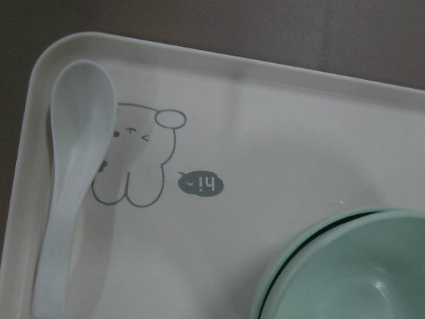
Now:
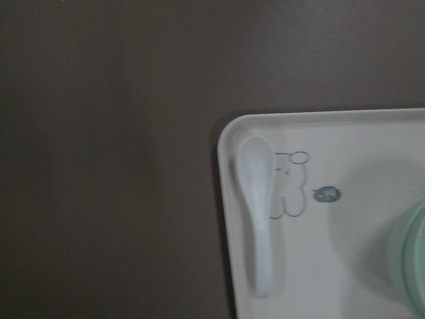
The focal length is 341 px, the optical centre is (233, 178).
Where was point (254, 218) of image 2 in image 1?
[57, 193]
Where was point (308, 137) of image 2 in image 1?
[191, 91]
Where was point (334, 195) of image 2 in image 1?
[212, 187]
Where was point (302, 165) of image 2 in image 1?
[173, 131]
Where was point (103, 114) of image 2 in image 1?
out of view
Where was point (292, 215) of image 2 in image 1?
[136, 204]
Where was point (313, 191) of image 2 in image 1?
[181, 175]
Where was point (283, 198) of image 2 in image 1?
[128, 174]
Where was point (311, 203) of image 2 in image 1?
[171, 192]
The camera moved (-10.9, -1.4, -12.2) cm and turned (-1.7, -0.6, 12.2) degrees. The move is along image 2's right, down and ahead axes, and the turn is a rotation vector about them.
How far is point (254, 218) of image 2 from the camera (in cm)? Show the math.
Same point in image 1: (57, 193)
Lens distortion: small
With the camera's turn undone = (57, 193) rotated by (1.7, 0.6, -12.2) degrees = (68, 219)
Disparity in x = 68 - 254 = -186 px
Pixels from centre = 68 - 233 = -165 px
Depth = (focal length · move right - pixels from centre · move ahead) / disparity = (341 · (-10.9) - (-165) · (-12.2)) / (-186) = (-3716.9 - 2013) / (-186) = -5729.9 / (-186) = 30.8 cm
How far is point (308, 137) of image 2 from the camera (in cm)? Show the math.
Same point in image 1: (191, 91)
Lens distortion: small
With the camera's turn undone = (191, 91) rotated by (1.7, 0.6, -12.2) degrees = (176, 91)
Disparity in x = 176 - 308 = -132 px
Pixels from centre = 176 - 233 = -57 px
Depth = (focal length · move right - pixels from centre · move ahead) / disparity = (341 · (-10.9) - (-57) · (-12.2)) / (-132) = (-3716.9 - 695.4) / (-132) = -4412.3 / (-132) = 33.4 cm
